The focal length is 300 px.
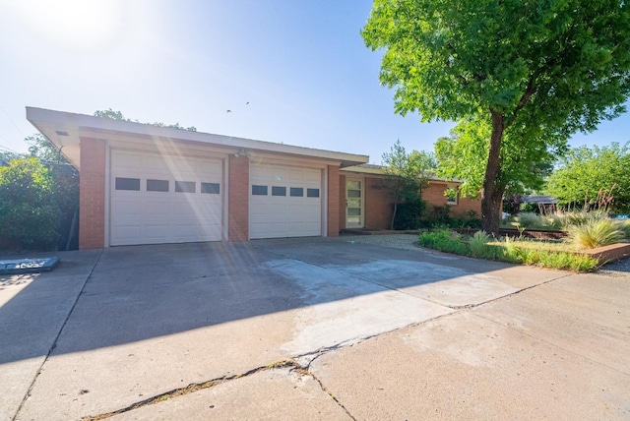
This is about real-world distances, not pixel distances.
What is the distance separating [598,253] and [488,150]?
5305 mm

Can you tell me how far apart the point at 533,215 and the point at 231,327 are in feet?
54.9

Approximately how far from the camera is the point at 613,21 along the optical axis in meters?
7.85

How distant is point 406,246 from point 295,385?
7983 millimetres

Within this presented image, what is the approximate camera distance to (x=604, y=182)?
1883 centimetres

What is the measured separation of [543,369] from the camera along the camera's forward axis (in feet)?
7.80

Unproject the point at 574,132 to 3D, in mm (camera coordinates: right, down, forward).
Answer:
(9036, -2726, 10570)

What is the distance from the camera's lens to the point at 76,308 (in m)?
3.53

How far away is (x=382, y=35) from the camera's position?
9.70 metres

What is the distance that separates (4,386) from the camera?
2018mm

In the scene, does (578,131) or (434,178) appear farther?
(434,178)

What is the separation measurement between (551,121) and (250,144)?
30.6 ft

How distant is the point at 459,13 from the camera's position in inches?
317

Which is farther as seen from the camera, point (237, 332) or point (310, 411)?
point (237, 332)

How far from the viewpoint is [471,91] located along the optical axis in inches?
336

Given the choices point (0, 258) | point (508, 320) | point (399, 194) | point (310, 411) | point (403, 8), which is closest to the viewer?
point (310, 411)

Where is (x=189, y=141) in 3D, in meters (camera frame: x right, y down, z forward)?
(-3.53, -1.95, 8.52)

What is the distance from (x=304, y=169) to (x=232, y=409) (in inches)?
389

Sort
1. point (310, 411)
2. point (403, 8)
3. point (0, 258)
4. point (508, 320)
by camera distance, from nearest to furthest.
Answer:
point (310, 411) → point (508, 320) → point (0, 258) → point (403, 8)

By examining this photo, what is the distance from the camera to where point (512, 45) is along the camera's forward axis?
7.98 meters

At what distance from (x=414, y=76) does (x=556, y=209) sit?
31.4 ft

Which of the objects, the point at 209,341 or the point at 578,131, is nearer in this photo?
the point at 209,341

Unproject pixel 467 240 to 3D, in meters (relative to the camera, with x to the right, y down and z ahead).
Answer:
(4.79, 0.95, 9.55)
